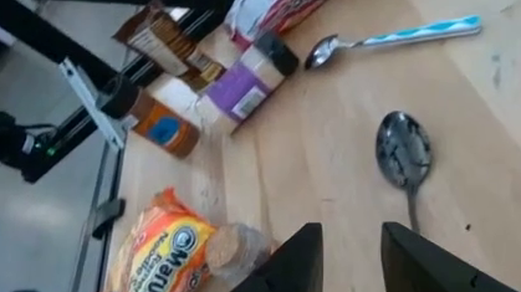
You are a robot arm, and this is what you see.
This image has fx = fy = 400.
fingertips to the blue-handled spoon at pixel (391, 39), forward component along the gripper's pointing direction only? [inches]
Answer:
10.4 in
Which sits nearest the claw tips: the purple-labelled jar at pixel (248, 85) or the metal spoon at pixel (402, 147)?
Answer:
the metal spoon
does the gripper's pointing line pass within 1 in of the blue-handled spoon at pixel (391, 39)
Answer:
no
